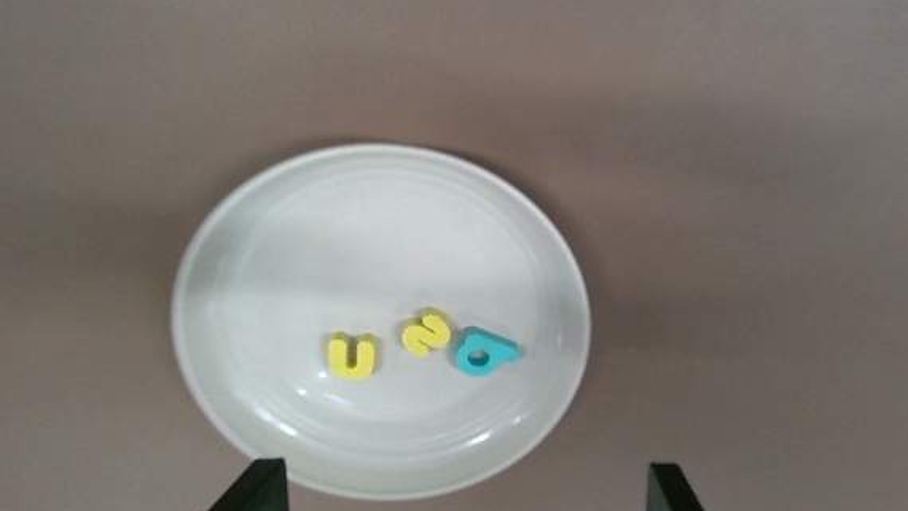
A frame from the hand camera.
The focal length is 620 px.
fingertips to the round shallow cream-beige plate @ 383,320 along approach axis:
157 millimetres
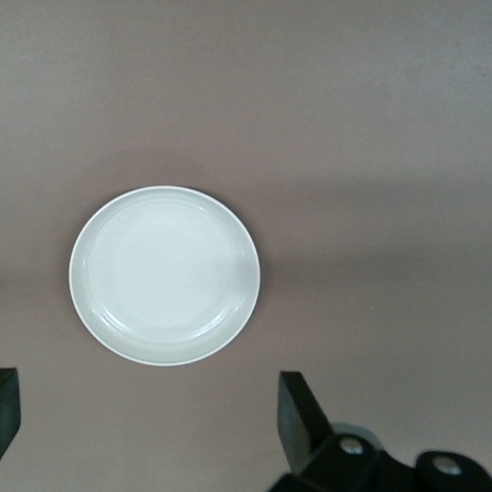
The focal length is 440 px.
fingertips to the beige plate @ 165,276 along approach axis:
313 millimetres
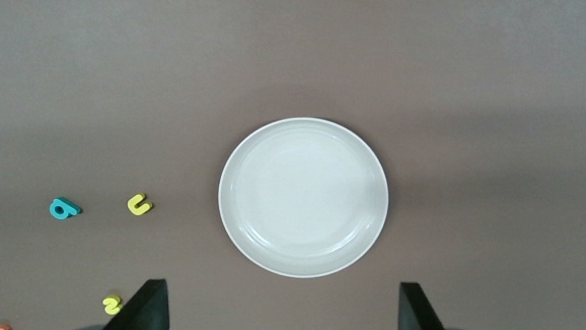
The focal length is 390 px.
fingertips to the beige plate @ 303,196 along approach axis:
313 millimetres
